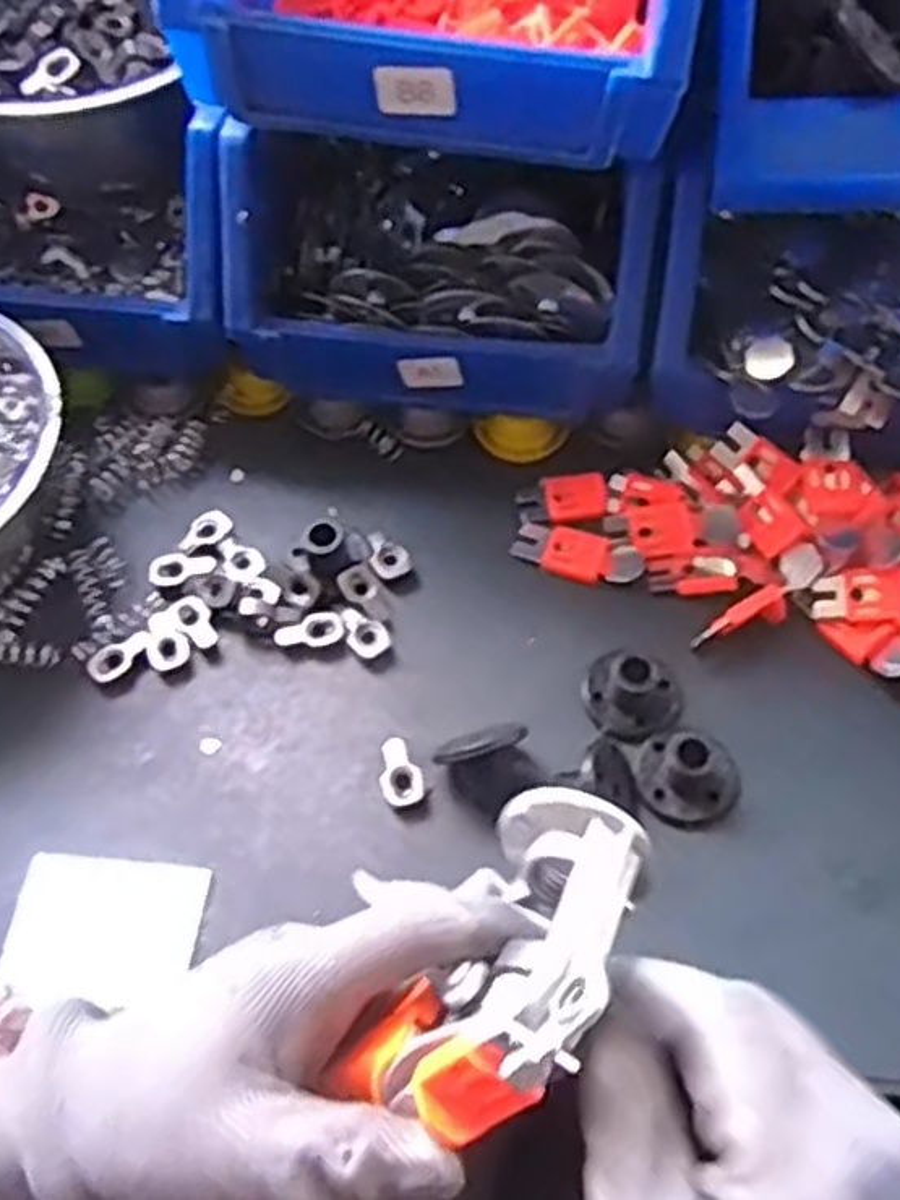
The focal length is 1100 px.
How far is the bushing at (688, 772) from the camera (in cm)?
48.0
